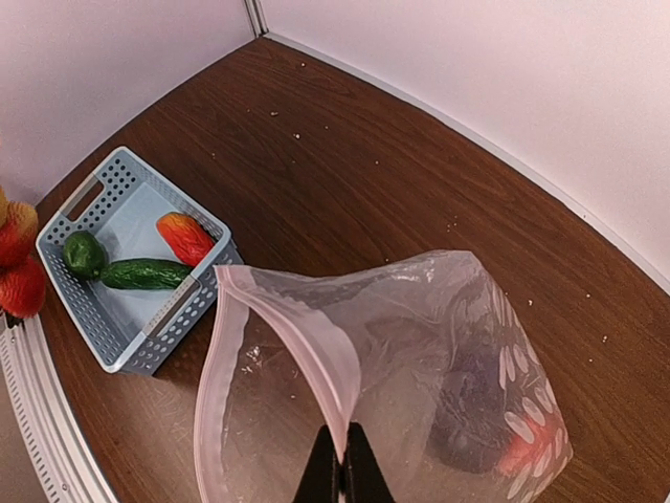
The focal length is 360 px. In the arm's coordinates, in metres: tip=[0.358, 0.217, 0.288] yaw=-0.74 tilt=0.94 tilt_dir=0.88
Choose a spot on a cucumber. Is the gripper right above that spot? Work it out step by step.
Cucumber: pixel (136, 272)
Where the gripper would land: (368, 437)
Error right in the picture ≈ -0.284 m
Error up in the picture ≈ 0.182 m
Picture right, in the arm's axes = (cos(yaw), sin(yaw)) = (cos(-0.74), sin(-0.74)) = (0.738, -0.674)
Picture up, in the arm's axes = (-sin(yaw), cos(yaw)) = (0.674, 0.738)
Move = error right * picture right + error up * picture up = -0.284 * (0.738, -0.674) + 0.182 * (0.674, 0.738) = (-0.087, 0.326) m
New position = tip + move = (0.358, 0.217) + (-0.087, 0.326) = (0.271, 0.543) m
Length of the move = sqrt((-0.087)^2 + 0.326^2) = 0.337 m
Lined up (within 0.02 m)? 0.337 >= 0.02, so no
